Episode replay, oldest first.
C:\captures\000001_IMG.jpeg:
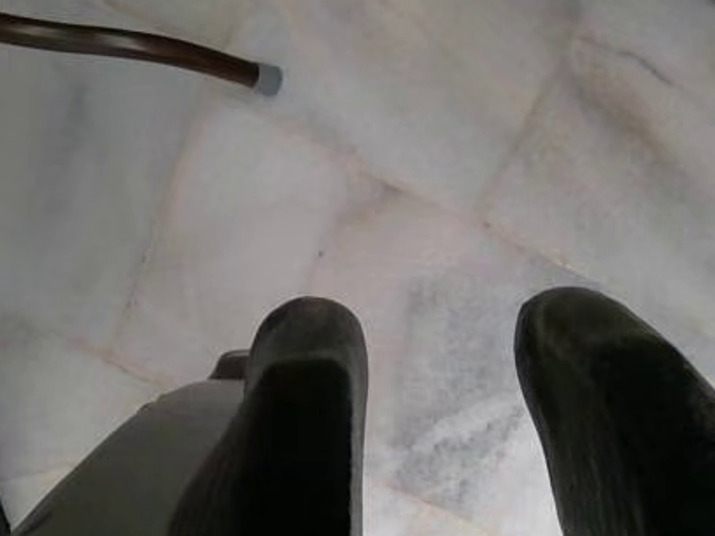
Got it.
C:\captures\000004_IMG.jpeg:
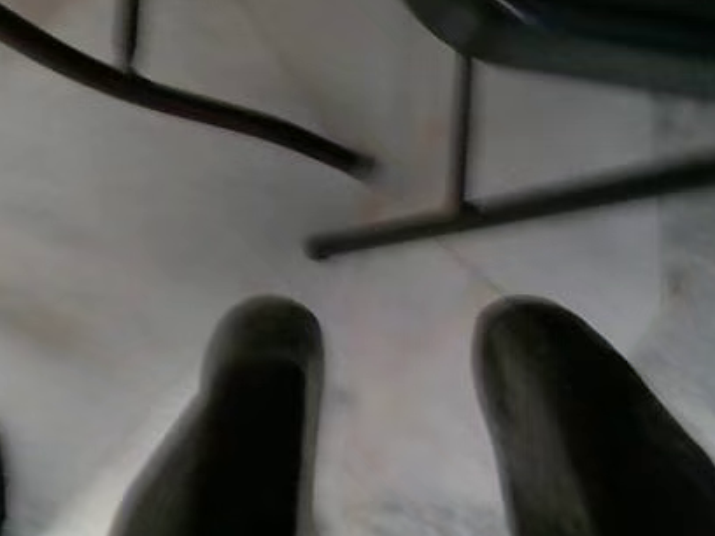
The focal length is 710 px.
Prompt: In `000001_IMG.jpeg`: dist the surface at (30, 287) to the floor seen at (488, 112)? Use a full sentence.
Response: The surface at (30, 287) and the floor seen at (488, 112) are 43.7 cm apart.

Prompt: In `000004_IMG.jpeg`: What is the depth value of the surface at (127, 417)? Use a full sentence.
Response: The surface at (127, 417) is at a depth of 61.3 cm.

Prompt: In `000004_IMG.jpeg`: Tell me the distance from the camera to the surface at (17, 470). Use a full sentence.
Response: Relative to the camera, the surface at (17, 470) sits at a depth of 59.8 cm.

